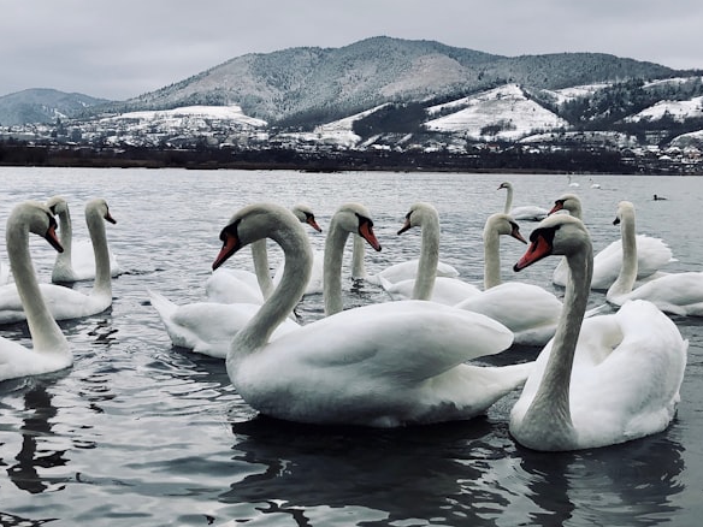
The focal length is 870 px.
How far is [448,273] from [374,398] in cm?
842

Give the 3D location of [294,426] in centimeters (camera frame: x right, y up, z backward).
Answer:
(-46, -132, -712)

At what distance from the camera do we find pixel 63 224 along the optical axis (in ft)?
50.5

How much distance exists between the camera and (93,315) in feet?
39.4

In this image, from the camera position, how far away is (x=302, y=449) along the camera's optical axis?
6551mm

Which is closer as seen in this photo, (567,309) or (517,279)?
(567,309)

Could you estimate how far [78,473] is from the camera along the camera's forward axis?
608 cm

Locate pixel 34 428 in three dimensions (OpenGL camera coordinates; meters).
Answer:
(-2.53, -1.32, -7.04)

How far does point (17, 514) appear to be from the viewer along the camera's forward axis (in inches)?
212

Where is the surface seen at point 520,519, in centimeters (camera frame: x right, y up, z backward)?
(103, -156, -532)

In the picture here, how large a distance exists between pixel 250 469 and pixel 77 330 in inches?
224

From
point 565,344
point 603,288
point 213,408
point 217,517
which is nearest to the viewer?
point 217,517

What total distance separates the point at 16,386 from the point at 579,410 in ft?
16.8

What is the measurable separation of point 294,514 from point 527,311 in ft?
16.3

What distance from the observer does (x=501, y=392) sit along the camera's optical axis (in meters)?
7.25

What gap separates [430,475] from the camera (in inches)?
237

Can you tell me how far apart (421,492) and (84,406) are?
343 centimetres

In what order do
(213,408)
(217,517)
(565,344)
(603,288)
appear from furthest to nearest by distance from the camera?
1. (603,288)
2. (213,408)
3. (565,344)
4. (217,517)

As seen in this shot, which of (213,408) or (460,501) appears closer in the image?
(460,501)

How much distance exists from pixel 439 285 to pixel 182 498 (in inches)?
248

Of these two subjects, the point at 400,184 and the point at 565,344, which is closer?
the point at 565,344

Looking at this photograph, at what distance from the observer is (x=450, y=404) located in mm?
6963

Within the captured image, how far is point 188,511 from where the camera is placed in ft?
17.8
